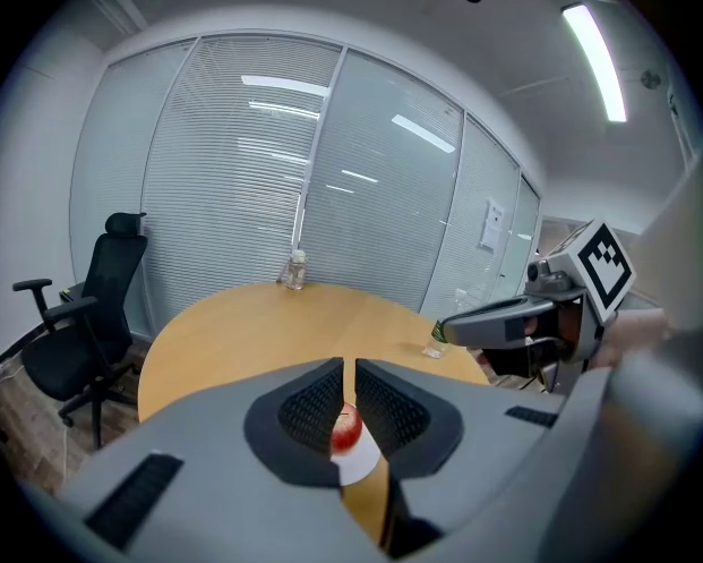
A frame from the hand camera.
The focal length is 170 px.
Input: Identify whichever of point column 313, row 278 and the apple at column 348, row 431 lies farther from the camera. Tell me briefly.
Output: Point column 313, row 278 is deeper.
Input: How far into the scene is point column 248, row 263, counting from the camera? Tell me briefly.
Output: That's 35 inches.
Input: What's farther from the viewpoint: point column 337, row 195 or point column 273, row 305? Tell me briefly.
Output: Farther: point column 337, row 195
